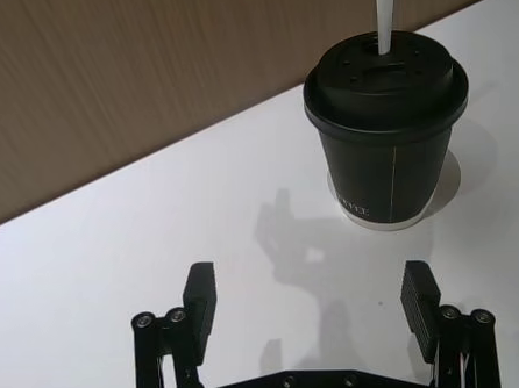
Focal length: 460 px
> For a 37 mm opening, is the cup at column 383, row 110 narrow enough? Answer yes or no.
no
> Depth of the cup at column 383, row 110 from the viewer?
about 0.233 m
